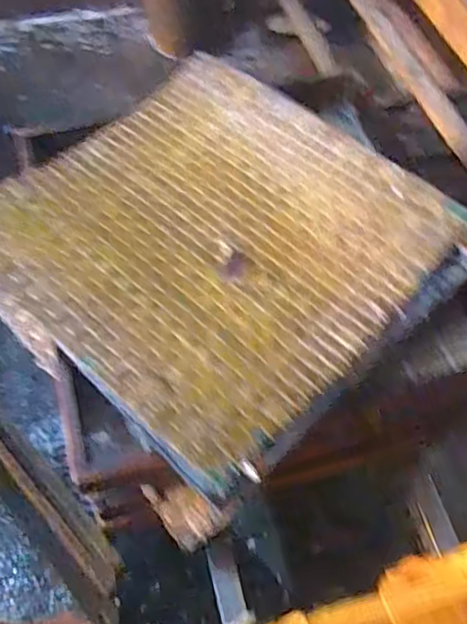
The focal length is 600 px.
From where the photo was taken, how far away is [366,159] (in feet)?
2.671

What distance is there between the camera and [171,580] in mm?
1319

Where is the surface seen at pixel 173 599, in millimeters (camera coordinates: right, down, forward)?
(-132, 630, 1304)

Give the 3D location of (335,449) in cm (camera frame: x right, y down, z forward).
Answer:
(14.6, 19.7, 85.1)

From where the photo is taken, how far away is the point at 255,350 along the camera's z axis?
26.92 inches

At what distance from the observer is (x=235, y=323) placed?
70.0cm

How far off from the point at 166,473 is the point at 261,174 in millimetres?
412

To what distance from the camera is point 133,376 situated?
639 millimetres

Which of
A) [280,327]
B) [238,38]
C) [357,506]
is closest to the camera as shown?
[280,327]

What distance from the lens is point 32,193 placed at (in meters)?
0.755

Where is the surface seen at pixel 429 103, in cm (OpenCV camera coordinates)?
(53.7, -57.0, 164.0)

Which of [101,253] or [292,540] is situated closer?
[101,253]

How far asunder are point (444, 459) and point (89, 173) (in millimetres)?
1214

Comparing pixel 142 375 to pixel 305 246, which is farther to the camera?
pixel 305 246

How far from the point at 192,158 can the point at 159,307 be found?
25.2 cm

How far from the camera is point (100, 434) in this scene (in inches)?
27.91

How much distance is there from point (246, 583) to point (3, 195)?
983 mm

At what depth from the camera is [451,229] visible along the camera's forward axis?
75.4cm

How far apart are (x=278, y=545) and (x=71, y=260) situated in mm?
880

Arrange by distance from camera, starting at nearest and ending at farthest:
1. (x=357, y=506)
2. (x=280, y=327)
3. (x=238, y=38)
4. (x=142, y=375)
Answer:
(x=142, y=375), (x=280, y=327), (x=357, y=506), (x=238, y=38)

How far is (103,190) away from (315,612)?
57.4 centimetres

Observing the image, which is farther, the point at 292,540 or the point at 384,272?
the point at 292,540

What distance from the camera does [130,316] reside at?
67.5 centimetres
